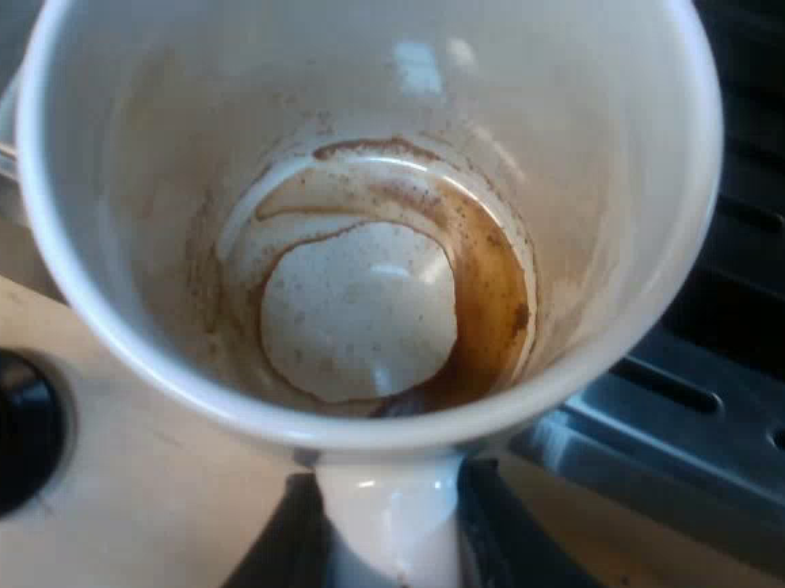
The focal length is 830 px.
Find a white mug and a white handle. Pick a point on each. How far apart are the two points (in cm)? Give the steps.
White mug: at (582, 105), depth ≈ 12.3 cm
White handle: at (392, 511), depth ≈ 9.5 cm
Difference across the image ≈ 6.1 cm
Depth difference = 12.3 - 9.5 = 2.8 cm
Straight-line distance = √(difference across the image² + depth difference²) = √(6.1² + 2.8²) = 6.7 cm
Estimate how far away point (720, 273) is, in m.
0.198
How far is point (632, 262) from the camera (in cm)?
10.6
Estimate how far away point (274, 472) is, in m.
0.242
